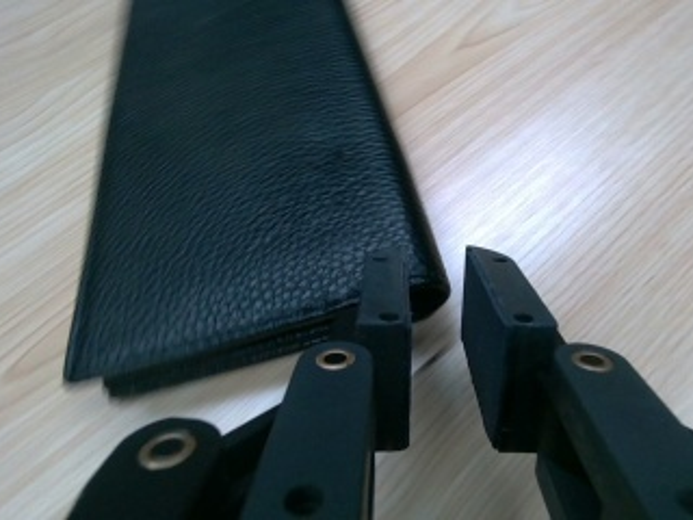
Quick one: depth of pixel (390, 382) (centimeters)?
~7.4 cm

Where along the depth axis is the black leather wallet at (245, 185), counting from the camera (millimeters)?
~146 mm

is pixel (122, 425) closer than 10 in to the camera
yes

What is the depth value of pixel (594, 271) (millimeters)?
~119 mm

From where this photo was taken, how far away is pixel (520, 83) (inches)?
~6.4 in

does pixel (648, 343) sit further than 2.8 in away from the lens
yes

